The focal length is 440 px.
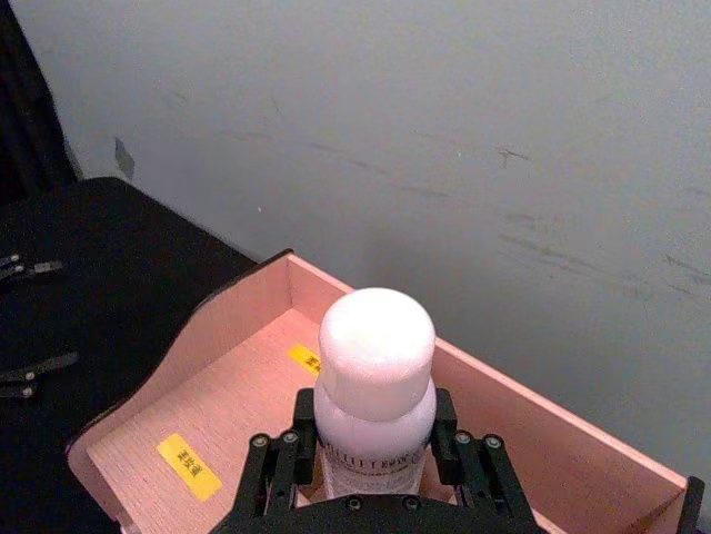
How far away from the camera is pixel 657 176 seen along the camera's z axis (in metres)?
0.231

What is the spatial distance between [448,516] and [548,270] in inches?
9.39

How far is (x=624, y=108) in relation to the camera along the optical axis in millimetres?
226

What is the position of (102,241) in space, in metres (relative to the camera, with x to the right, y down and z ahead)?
(-0.339, -0.034, 0.590)

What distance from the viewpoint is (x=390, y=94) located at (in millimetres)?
316

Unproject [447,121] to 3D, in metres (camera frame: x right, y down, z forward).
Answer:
(0.064, -0.099, 0.297)

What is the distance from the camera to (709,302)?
0.801 ft

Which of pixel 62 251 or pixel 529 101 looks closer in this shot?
pixel 529 101

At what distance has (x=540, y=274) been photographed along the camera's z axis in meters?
0.306

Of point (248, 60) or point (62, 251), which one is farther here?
point (62, 251)

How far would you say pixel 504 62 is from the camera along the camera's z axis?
25.4 cm

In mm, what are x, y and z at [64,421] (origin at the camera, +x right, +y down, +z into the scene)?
(-248, 133, 374)

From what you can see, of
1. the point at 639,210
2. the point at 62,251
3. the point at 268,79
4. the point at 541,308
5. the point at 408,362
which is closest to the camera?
the point at 408,362

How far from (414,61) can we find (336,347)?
9.39 inches

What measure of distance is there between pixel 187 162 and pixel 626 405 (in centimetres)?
53.9

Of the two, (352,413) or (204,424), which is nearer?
(352,413)

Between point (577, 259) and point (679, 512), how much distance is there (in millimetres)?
146

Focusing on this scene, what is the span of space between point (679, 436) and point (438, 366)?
0.180 metres

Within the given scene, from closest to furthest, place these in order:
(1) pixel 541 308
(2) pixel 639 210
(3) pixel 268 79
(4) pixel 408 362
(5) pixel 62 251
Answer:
(4) pixel 408 362 → (2) pixel 639 210 → (1) pixel 541 308 → (3) pixel 268 79 → (5) pixel 62 251

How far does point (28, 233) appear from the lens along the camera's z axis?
604 millimetres

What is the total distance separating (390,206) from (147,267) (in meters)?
0.344

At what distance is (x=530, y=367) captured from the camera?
353mm

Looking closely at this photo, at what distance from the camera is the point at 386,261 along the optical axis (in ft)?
1.334
